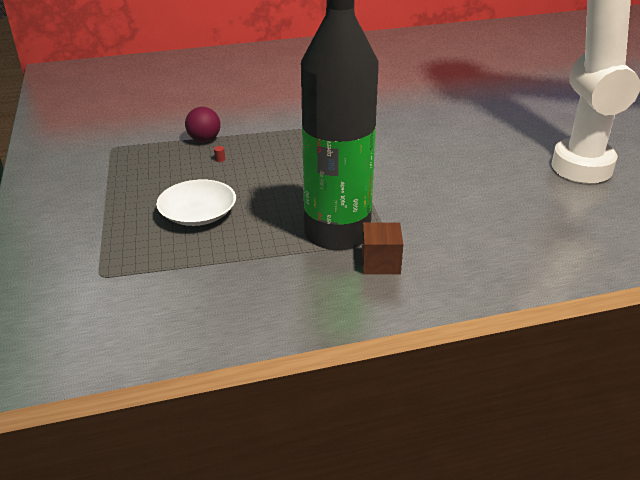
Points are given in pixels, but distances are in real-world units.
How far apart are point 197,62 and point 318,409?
1.007 m

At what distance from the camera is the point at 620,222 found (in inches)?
36.08

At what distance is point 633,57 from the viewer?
1400mm

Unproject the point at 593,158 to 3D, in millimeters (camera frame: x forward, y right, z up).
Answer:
(988, 398, 119)

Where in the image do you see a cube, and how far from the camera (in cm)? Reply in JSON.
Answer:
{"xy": [382, 248], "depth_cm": 80.5}

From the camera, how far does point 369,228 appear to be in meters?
0.828

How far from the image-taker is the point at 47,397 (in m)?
0.674

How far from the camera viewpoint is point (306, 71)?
747 mm

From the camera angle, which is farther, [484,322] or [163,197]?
[163,197]

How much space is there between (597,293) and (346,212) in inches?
12.26

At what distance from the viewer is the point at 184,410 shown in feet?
1.685

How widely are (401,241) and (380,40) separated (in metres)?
0.813

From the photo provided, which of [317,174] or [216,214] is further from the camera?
[216,214]

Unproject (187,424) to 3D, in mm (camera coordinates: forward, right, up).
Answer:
(523, -102, -142)

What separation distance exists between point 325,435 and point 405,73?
0.923 meters

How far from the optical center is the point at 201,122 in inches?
41.98

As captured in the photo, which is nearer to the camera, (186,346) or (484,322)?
(484,322)

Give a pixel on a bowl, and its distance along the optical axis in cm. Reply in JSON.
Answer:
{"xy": [196, 202], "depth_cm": 95.2}

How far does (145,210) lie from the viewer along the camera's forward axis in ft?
3.096
